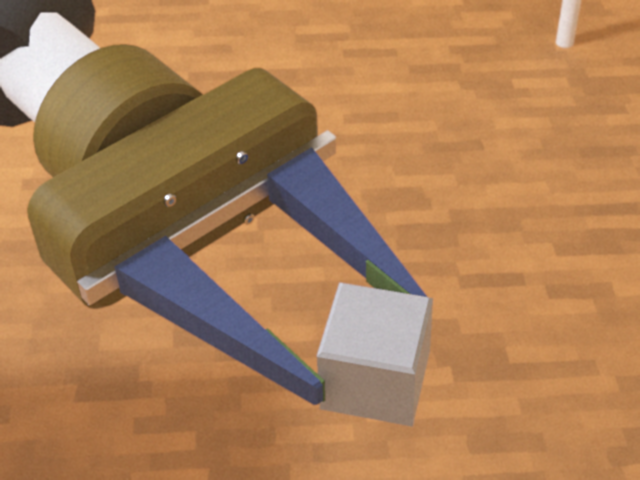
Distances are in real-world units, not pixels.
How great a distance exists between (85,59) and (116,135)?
38mm

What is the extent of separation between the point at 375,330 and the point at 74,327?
1068 mm

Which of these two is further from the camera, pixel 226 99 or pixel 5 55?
pixel 5 55

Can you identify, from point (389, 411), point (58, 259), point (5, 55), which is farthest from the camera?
point (5, 55)

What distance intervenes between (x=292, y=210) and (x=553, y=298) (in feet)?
3.431

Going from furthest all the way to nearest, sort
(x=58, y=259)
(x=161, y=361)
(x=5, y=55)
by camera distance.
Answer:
(x=161, y=361)
(x=5, y=55)
(x=58, y=259)

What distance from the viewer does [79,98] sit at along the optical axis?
453 millimetres

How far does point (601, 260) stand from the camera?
150.3cm

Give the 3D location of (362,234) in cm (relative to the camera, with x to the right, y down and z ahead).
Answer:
(1.6, -0.2, 43.0)

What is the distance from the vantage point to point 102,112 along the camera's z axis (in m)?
0.446

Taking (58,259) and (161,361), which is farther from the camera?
(161,361)

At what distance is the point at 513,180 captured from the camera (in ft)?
5.339

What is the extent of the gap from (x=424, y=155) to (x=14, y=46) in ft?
3.968

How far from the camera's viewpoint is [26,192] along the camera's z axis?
1.598m

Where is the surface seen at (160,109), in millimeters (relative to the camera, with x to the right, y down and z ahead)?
(-63, -51, 457)

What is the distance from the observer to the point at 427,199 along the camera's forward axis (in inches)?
62.75

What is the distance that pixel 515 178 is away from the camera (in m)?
1.631

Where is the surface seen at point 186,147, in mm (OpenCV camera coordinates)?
(-51, -35, 441)

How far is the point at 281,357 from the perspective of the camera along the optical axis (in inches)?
15.46

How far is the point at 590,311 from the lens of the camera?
56.36 inches

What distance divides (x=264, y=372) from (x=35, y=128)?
148mm

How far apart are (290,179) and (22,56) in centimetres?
13.4
